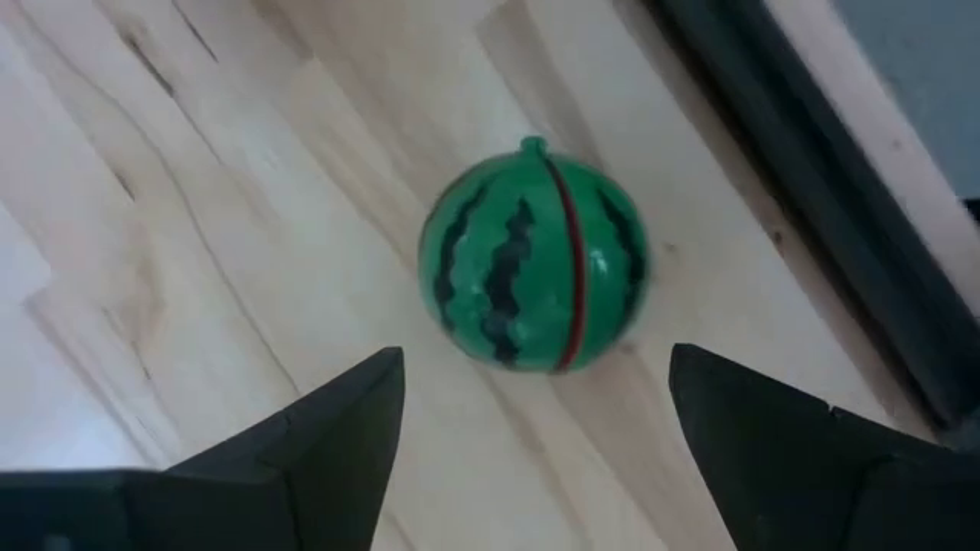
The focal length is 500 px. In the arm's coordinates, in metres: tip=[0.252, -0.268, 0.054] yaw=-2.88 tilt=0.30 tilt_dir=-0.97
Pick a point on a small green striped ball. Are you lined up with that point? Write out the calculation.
Small green striped ball: pixel (533, 256)
Spot straight below the gripper: (541, 346)
Gap right in the image ≈ -0.001 m
Gap up in the image ≈ 0.023 m
Image right, in the arm's axes = (cos(yaw), sin(yaw)) = (cos(-2.88), sin(-2.88)) = (-0.966, -0.259)
Image up, in the arm's axes = (-sin(yaw), cos(yaw)) = (0.259, -0.966)
Move = gap right × image right + gap up × image up = -0.001 × (-0.966, -0.259) + 0.023 × (0.259, -0.966) = (0.007, -0.022) m
Goal = tip + move = (0.252, -0.268) + (0.007, -0.022) = (0.259, -0.290) m
Distance to move = √(0.007² + (-0.022)²) = 0.023 m
Lined up (within 0.02 m)? 0.023 ≥ 0.02, so no
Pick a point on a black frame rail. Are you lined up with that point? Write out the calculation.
Black frame rail: pixel (858, 199)
Spot straight below the gripper: (541, 346)
Gap right in the image ≈ 0.093 m
Gap up in the image ≈ 0.039 m
Image right, in the arm's axes = (cos(yaw), sin(yaw)) = (cos(-2.88), sin(-2.88)) = (-0.966, -0.259)
Image up, in the arm's axes = (-sin(yaw), cos(yaw)) = (0.259, -0.966)
Move = gap right × image right + gap up × image up = 0.093 × (-0.966, -0.259) + 0.039 × (0.259, -0.966) = (-0.080, -0.062) m
Goal = tip + move = (0.252, -0.268) + (-0.080, -0.062) = (0.172, -0.330) m
Distance to move = √((-0.080)² + (-0.062)²) = 0.101 m
Lined up (within 0.02 m)? 0.101 ≥ 0.02, so no
